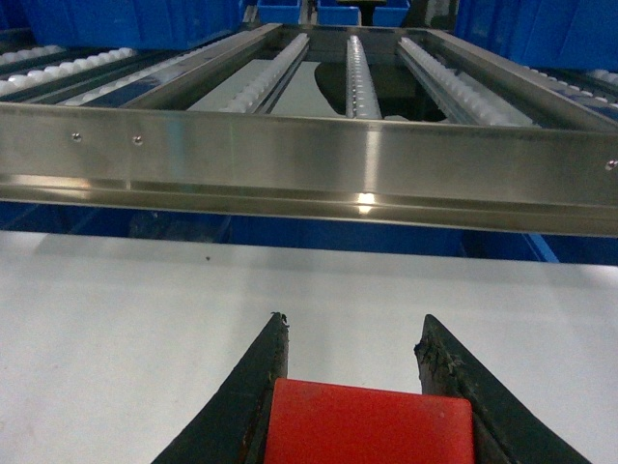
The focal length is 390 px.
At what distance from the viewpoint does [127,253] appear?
0.453m

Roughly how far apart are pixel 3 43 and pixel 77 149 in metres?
0.642

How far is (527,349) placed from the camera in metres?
0.370

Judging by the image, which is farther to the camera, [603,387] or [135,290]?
[135,290]

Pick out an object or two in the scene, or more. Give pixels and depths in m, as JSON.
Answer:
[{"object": "magnetic block", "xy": [372, 423], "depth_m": 0.065}]

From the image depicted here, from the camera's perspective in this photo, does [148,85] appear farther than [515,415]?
Yes

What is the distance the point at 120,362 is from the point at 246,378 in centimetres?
33.6

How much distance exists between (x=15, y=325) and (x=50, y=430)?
0.131 metres

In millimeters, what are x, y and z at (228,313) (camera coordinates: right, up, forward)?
(-90, -74, 391)

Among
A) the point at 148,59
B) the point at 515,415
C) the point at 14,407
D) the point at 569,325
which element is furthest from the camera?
the point at 148,59

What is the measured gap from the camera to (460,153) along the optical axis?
32.9cm

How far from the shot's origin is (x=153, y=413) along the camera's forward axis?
0.316 meters

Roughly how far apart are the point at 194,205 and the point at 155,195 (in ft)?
0.124

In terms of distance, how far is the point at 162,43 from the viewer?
0.761 metres

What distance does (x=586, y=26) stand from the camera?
0.683 meters

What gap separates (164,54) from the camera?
781mm

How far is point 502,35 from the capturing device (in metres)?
0.739

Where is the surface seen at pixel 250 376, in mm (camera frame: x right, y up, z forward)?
(-12, -25, 71)
